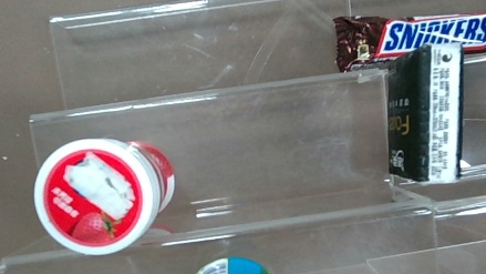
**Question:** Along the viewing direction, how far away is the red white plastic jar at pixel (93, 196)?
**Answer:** 0.194m

